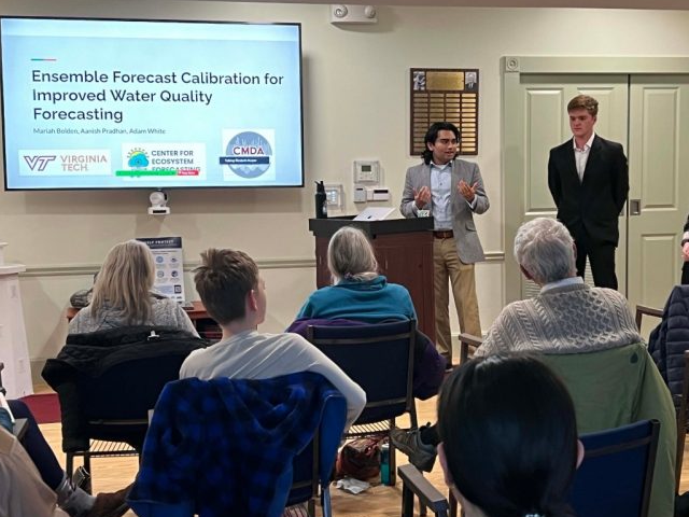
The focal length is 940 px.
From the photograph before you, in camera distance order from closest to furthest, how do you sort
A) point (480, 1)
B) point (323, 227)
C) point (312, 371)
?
1. point (312, 371)
2. point (480, 1)
3. point (323, 227)

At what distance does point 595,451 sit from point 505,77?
16.1 feet

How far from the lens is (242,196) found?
6.38m

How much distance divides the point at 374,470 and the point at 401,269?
1.63 metres

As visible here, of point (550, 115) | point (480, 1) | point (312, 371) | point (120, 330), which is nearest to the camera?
point (312, 371)

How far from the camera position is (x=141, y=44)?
606 centimetres

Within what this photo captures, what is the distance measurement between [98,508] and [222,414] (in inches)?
40.0

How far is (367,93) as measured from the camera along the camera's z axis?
649cm

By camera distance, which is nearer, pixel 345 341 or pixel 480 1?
pixel 345 341

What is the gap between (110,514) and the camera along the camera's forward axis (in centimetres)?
321

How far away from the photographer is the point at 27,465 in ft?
7.07

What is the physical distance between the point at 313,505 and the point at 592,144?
3.45 meters

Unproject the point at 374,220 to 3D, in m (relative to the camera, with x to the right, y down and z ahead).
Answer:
(0.17, -0.22, 5.34)

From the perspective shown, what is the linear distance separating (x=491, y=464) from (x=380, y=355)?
7.44 ft

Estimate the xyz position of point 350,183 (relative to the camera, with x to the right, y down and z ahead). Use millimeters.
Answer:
(42, -521, 6522)

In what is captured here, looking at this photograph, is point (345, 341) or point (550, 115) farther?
point (550, 115)

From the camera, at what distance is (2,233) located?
6119 mm

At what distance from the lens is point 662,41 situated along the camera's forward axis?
6832 mm

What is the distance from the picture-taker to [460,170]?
6.14m

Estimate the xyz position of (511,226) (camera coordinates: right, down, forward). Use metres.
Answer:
(1.21, -0.23, 6.74)

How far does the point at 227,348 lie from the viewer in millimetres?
2571

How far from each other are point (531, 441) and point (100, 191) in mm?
5364

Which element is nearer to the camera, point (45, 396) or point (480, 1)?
point (480, 1)
